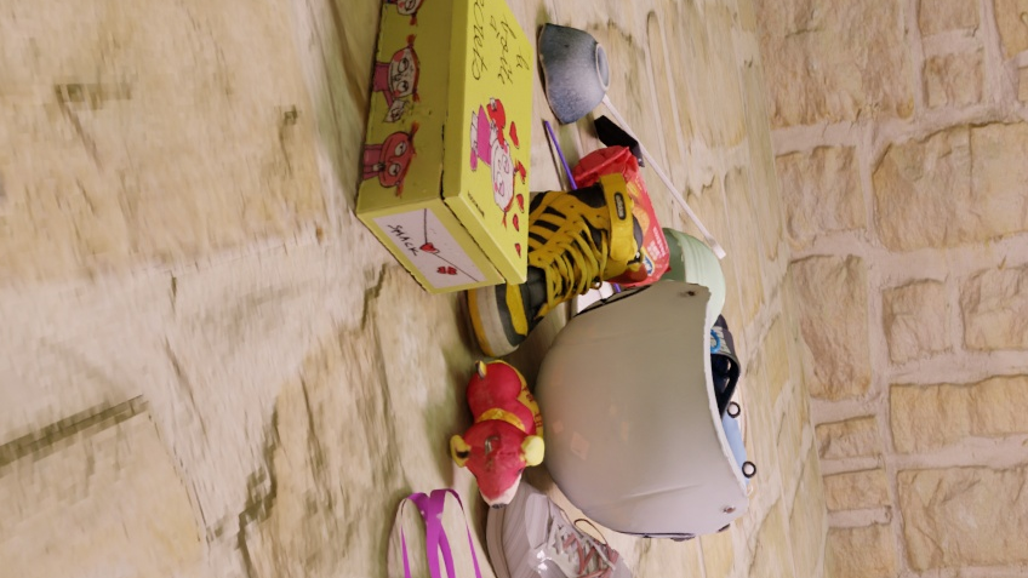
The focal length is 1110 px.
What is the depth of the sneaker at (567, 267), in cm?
95.6
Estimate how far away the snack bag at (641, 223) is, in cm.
123.7
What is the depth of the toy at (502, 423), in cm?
86.5
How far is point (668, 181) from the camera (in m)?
1.294
